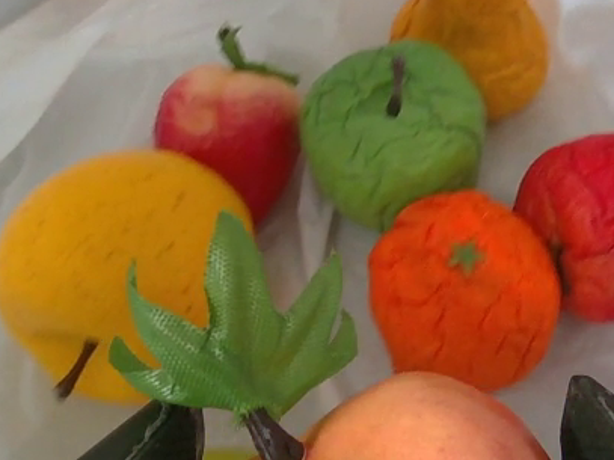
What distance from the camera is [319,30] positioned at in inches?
12.49

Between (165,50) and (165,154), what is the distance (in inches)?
6.00

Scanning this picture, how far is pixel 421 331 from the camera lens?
16.8cm

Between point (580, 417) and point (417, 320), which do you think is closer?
point (580, 417)

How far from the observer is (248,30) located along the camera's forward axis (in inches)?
12.85

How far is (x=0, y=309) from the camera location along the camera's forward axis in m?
0.176

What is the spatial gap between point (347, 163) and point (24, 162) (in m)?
0.174

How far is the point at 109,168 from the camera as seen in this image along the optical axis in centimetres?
18.1

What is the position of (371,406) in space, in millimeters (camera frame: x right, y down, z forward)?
(10, 26, 89)

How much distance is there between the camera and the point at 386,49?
0.689ft

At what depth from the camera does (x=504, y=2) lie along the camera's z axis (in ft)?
0.671

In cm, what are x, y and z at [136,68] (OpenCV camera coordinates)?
(-8.9, -8.5, 31.7)

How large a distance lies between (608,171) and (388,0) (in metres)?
0.197

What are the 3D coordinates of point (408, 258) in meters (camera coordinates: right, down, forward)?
(0.030, 0.008, 0.175)

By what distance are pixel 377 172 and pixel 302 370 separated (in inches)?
4.45

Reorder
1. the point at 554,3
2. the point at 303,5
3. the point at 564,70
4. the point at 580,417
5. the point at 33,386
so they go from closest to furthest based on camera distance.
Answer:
the point at 580,417
the point at 33,386
the point at 564,70
the point at 554,3
the point at 303,5

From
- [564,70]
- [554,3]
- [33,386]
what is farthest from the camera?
[554,3]

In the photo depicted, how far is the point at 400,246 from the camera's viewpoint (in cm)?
17.9

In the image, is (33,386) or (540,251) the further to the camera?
(33,386)

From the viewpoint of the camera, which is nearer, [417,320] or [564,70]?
[417,320]

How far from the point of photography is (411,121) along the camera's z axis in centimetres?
19.2

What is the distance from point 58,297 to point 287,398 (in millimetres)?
101

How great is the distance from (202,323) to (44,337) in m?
0.049
